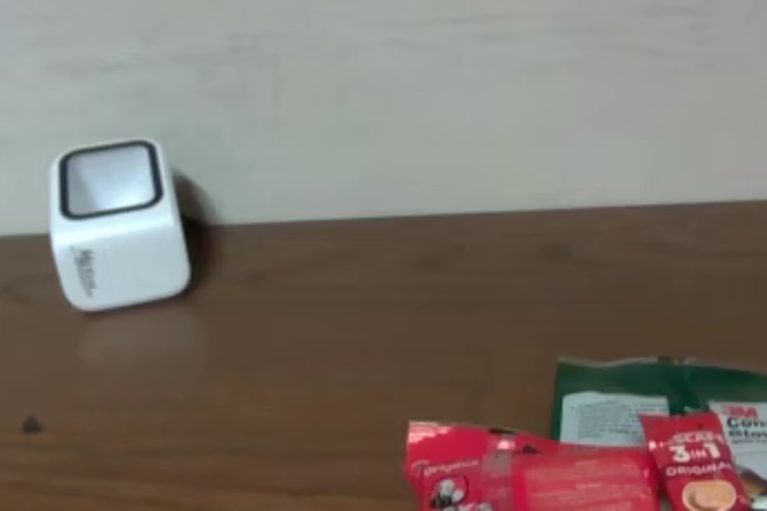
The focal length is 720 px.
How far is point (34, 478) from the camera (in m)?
0.369
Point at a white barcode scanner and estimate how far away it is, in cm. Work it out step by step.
Location: (118, 234)
Edges: (52, 236), (179, 213)
Size in the image = √((179 − 52)² + (236 − 213)²) = 129 px
Physical size ≈ 8.5 cm
Distance = focal length × physical size / size in the image = 720 × 8.5 / 129 = 47.4 cm
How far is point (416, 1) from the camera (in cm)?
51.9
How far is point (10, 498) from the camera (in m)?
0.358
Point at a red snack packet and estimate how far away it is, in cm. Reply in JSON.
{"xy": [692, 449], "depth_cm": 28.1}
